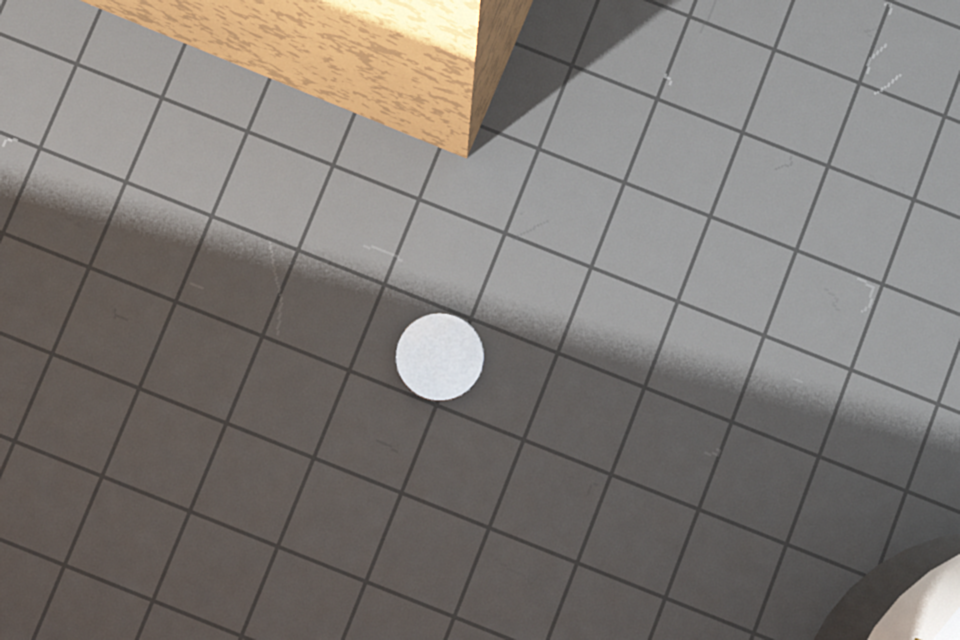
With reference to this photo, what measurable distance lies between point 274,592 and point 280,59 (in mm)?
113

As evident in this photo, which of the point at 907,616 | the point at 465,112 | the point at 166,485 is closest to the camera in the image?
the point at 907,616

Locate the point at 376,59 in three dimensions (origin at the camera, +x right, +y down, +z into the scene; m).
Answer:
(-0.020, -0.049, 0.321)

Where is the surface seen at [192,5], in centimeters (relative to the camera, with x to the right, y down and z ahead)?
(-5.7, -6.3, 33.9)

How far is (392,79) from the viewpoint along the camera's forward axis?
0.33 metres

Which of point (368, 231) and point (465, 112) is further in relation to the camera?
point (368, 231)

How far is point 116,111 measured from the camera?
37.4 cm

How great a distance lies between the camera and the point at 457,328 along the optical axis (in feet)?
1.21

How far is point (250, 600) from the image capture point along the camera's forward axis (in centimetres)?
36.2

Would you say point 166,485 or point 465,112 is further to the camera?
point 166,485

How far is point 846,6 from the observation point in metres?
0.38

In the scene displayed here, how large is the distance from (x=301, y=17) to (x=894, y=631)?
6.18 inches

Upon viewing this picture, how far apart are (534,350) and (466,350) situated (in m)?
0.01

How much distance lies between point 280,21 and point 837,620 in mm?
167

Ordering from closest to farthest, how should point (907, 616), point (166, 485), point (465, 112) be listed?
point (907, 616) → point (465, 112) → point (166, 485)

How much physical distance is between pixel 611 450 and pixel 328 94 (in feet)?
0.32

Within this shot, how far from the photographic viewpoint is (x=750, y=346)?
1.219 ft

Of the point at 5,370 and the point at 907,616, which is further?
the point at 5,370

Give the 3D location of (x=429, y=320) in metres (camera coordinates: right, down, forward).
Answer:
(-0.011, 0.000, 0.368)

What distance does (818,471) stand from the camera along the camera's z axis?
36.9 centimetres

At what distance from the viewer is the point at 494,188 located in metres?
0.37

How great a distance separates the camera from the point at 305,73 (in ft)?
1.17

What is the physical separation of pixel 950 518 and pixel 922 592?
2.21 inches
